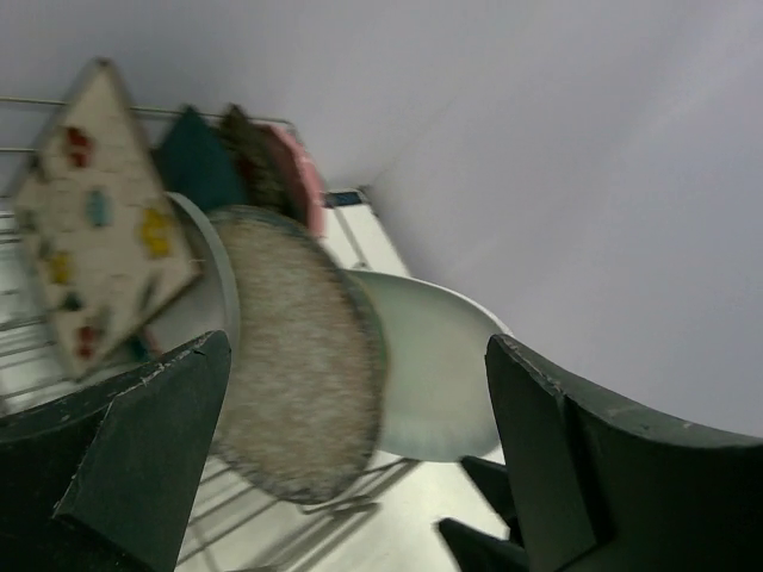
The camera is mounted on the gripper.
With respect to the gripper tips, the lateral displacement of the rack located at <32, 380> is 31.2 centimeters to the left.
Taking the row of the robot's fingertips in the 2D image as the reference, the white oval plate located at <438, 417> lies below it.
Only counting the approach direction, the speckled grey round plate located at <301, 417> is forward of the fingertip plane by 9.5 centimeters.
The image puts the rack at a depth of 43.0 centimeters.
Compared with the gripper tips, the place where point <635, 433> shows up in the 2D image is lower.
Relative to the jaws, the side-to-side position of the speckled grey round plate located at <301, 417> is 5.9 centimeters to the left.
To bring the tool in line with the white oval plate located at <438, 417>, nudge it right.
